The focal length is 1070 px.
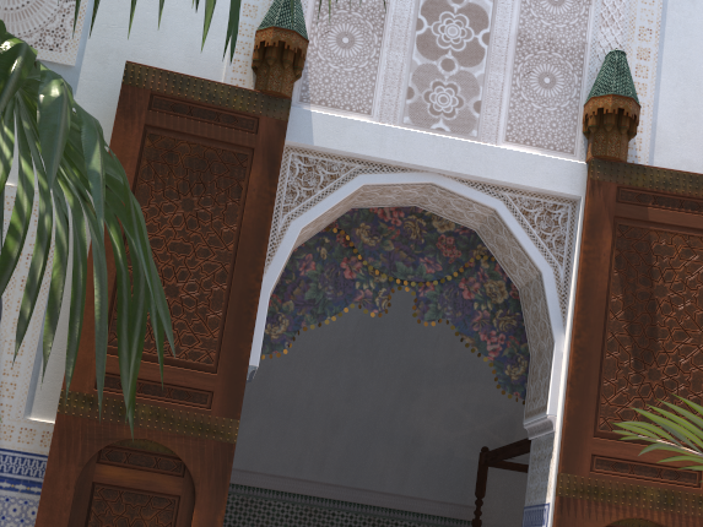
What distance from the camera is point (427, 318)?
4.00 meters

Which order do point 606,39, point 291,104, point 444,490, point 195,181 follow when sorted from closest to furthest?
1. point 195,181
2. point 291,104
3. point 606,39
4. point 444,490

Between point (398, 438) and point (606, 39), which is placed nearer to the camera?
point (606, 39)

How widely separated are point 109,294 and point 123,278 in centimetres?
83

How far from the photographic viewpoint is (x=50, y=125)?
2.06 m

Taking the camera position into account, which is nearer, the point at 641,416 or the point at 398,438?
the point at 641,416

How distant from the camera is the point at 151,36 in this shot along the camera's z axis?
12.5ft

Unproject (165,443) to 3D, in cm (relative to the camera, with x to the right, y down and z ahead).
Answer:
(-59, 57, 335)

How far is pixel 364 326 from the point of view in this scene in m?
6.54

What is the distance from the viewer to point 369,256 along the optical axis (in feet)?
13.2

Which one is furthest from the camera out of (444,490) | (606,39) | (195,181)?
(444,490)

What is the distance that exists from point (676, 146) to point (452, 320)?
40.8 inches

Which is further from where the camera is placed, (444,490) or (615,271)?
(444,490)

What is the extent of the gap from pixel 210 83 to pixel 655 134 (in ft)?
5.37

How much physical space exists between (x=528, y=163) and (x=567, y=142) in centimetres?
18

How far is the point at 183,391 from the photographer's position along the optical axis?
11.2ft

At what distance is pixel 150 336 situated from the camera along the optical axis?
11.3ft

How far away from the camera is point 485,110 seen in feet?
13.0

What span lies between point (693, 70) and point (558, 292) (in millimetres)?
1033

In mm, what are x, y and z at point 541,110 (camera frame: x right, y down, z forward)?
(686, -547, 3986)

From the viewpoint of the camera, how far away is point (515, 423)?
6.53m

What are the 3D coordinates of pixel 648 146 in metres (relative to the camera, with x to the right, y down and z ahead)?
(1.08, -0.42, 4.02)

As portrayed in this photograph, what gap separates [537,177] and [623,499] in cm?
117
